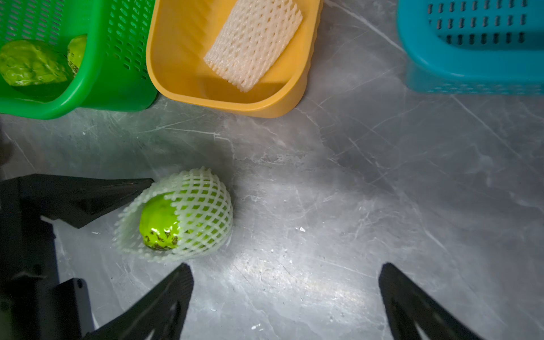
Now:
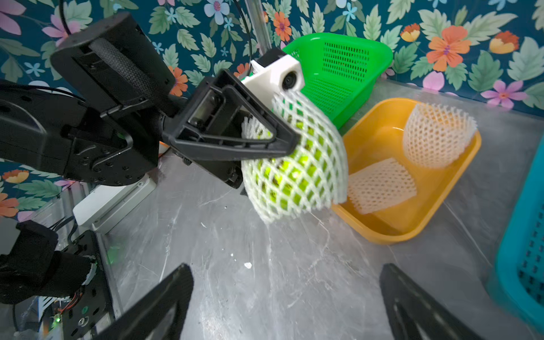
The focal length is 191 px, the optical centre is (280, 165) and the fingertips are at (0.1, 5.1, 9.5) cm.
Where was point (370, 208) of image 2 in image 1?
[253, 77]
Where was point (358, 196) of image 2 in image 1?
[232, 70]
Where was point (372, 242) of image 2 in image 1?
[278, 116]
